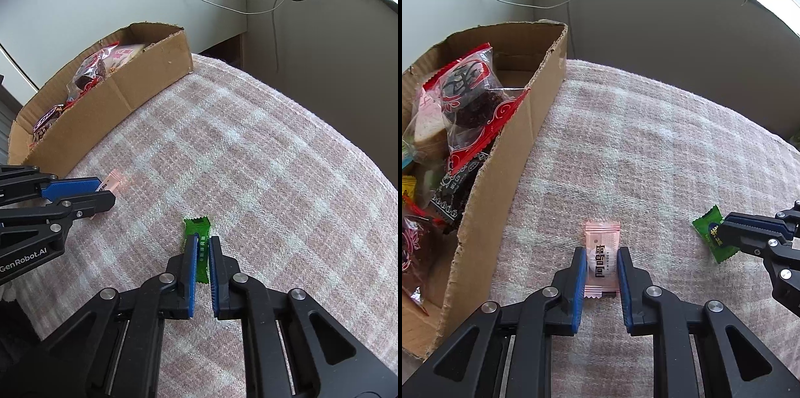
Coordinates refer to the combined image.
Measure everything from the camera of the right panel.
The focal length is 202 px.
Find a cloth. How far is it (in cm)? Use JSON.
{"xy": [655, 154], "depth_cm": 16.5}
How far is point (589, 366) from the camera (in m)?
0.102
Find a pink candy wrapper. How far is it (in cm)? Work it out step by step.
Position in the image: (601, 242)
Edges: (602, 222), (602, 297)
Span in pixels = 297 - 222 = 75 px
Physical span: about 4.5 cm
Distance from the camera = focal length * physical span / span in pixels = 202 * 4.5 / 75 = 12.1 cm
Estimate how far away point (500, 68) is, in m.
0.172
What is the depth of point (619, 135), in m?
0.165
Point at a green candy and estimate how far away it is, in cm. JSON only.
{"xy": [707, 225], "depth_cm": 14.2}
